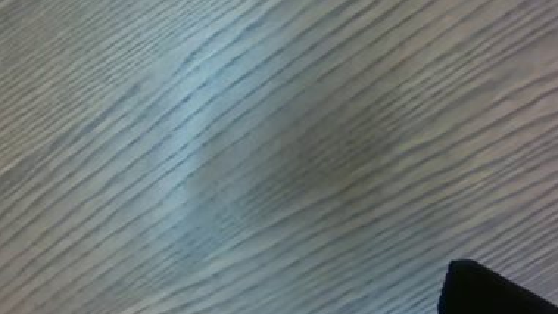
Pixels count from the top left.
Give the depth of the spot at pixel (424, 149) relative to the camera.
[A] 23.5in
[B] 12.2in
B
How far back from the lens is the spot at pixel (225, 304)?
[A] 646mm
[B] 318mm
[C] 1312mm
B
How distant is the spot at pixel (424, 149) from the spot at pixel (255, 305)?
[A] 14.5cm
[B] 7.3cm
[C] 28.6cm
A
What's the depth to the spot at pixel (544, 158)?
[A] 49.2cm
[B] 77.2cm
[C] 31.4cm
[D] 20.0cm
C
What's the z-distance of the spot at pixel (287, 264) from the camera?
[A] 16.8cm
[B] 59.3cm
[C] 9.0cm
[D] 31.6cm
D
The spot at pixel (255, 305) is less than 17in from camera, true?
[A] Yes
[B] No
A
